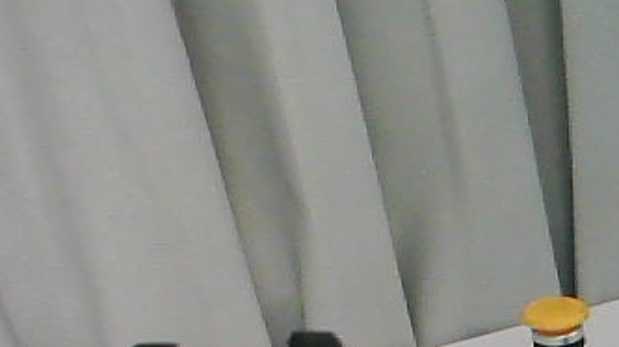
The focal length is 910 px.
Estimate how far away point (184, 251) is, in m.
0.65
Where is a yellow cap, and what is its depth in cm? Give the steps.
Pixel: (551, 316)
Opposite edges: (523, 316), (588, 316)
Size in pixels = 588 - 523 = 65 px
Real size ≈ 3.6 cm
Depth = focal length · real size / size in pixels = 910 · 3.6 / 65 = 50.4 cm
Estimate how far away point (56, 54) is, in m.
0.60
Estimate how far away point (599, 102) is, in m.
0.65
